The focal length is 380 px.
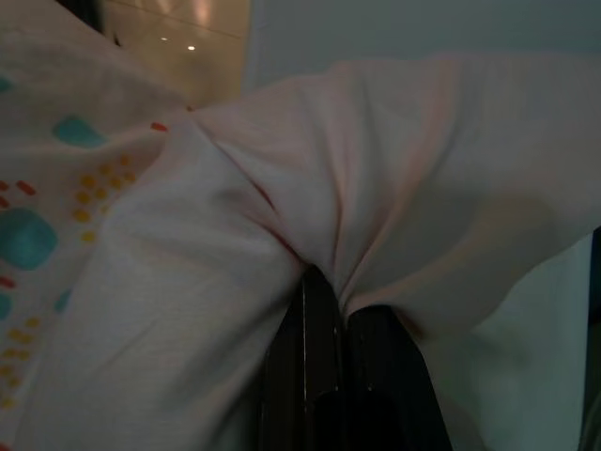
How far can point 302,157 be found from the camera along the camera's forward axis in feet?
0.341

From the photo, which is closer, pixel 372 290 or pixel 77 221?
pixel 372 290

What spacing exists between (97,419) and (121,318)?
0.063 ft

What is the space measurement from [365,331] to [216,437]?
0.116 ft

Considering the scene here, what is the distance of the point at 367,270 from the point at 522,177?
0.059 m

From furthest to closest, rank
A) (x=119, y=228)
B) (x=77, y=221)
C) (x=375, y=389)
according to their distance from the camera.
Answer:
(x=77, y=221)
(x=119, y=228)
(x=375, y=389)

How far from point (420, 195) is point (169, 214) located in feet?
0.217

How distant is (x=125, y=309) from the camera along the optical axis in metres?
0.082

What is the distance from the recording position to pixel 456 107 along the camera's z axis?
0.119 meters

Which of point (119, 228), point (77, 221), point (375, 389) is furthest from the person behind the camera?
point (77, 221)

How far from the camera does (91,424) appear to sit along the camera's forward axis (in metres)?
0.074

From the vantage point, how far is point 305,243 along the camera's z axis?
0.309 ft

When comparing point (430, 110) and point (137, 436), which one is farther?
point (430, 110)

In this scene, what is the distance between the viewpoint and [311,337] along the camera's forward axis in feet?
0.253

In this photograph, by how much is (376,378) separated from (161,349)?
0.042 m

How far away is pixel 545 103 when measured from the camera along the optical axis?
12.6 cm

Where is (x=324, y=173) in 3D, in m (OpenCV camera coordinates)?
(0.006, -0.013, 0.101)

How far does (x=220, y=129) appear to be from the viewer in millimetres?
121

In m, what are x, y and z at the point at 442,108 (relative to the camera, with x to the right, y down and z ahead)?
(0.044, -0.035, 0.119)

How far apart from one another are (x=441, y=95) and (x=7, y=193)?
0.524 feet

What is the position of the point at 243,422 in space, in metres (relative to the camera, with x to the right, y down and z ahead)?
(-0.012, 0.040, 0.076)

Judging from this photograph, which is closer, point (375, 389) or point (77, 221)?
point (375, 389)

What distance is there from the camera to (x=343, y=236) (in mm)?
93
